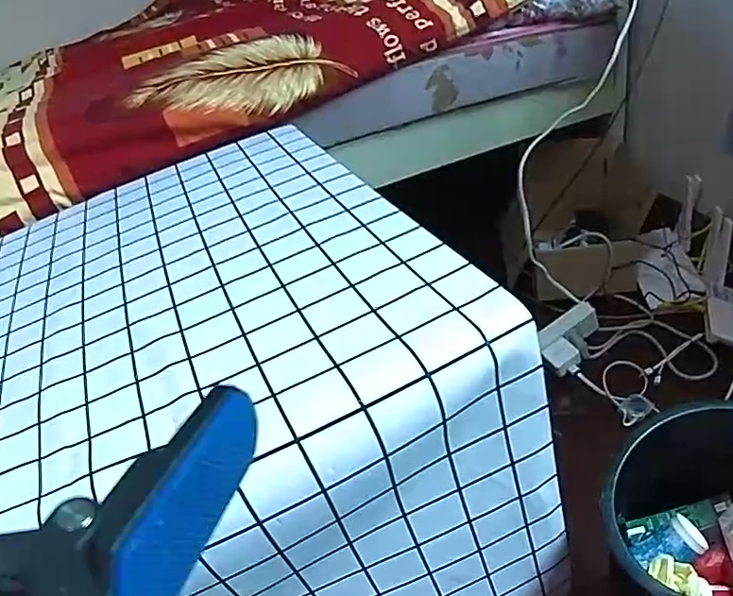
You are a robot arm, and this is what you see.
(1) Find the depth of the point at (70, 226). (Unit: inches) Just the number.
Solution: 26.3
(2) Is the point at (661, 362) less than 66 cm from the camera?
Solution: no
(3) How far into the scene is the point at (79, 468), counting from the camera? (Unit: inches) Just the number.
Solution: 13.6
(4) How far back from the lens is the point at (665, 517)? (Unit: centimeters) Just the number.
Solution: 52.4
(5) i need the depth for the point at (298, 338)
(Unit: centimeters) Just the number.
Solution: 41.1
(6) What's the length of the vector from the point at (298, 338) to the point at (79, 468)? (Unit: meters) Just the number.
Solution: 0.185
